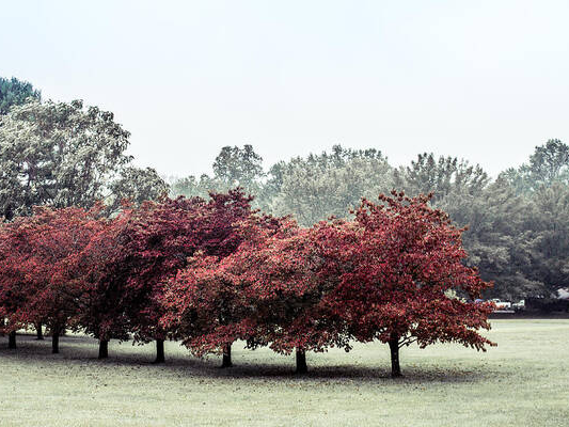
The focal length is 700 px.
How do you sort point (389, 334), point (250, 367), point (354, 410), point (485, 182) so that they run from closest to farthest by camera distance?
point (354, 410) < point (389, 334) < point (250, 367) < point (485, 182)

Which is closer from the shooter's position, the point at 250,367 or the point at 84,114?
the point at 250,367

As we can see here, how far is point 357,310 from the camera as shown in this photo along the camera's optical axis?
812 inches

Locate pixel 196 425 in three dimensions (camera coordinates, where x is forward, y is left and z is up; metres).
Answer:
(13.23, 1.66, -4.02)

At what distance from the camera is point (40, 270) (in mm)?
28298

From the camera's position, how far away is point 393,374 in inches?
851

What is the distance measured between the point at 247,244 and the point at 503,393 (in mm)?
9893

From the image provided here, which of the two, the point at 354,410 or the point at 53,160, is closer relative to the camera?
the point at 354,410

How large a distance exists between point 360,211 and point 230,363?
853 centimetres

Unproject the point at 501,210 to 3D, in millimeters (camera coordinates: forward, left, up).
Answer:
(69701, -21465, 263)

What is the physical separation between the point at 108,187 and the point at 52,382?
1233 inches

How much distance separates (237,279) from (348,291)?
3.53m

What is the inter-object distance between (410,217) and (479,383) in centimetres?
513

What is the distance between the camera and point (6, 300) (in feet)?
97.3

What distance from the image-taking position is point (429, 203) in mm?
73779

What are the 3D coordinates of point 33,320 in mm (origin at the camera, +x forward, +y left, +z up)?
(28107, 10141, -4338)

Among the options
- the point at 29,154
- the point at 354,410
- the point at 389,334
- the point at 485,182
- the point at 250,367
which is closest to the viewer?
the point at 354,410

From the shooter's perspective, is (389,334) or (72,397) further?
(389,334)

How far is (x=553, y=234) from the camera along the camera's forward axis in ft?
225

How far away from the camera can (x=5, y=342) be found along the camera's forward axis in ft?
128

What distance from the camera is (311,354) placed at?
30.7 meters

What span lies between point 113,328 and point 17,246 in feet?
24.3

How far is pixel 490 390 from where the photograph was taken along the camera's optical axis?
18174mm
